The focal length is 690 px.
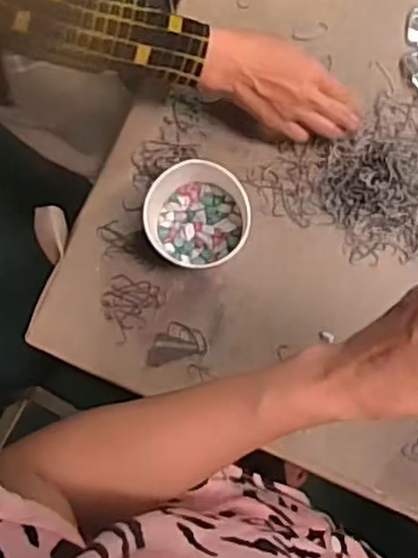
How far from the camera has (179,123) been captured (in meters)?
0.696

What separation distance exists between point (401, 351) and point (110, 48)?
37.4 cm

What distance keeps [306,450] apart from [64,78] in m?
0.543

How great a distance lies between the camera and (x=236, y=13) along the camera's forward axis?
705 millimetres

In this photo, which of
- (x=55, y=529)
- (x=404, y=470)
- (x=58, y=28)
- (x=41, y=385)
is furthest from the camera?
(x=41, y=385)

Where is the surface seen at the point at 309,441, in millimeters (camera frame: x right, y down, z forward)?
(94, 152, 640)

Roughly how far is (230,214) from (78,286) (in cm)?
16.4

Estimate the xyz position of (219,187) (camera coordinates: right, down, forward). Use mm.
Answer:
(10, -87, 666)

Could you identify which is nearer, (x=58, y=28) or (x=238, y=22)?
(x=58, y=28)

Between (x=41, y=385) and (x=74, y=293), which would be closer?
(x=74, y=293)

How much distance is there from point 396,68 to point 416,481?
0.405 m

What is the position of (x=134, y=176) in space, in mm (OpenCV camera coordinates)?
(-73, -100, 689)

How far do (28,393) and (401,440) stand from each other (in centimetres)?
85.6

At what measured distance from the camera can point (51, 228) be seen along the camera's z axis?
0.705m

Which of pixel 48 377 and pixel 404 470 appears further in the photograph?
pixel 48 377

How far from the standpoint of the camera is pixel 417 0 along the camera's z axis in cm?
69.5

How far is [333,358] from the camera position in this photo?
1.297ft

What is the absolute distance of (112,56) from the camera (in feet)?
1.965

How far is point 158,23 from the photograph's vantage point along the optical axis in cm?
59.2

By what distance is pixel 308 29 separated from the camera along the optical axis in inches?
27.58

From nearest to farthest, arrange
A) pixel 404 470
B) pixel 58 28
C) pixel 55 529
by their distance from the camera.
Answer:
pixel 55 529
pixel 58 28
pixel 404 470

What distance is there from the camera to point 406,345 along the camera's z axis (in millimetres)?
365

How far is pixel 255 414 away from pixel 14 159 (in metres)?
1.304
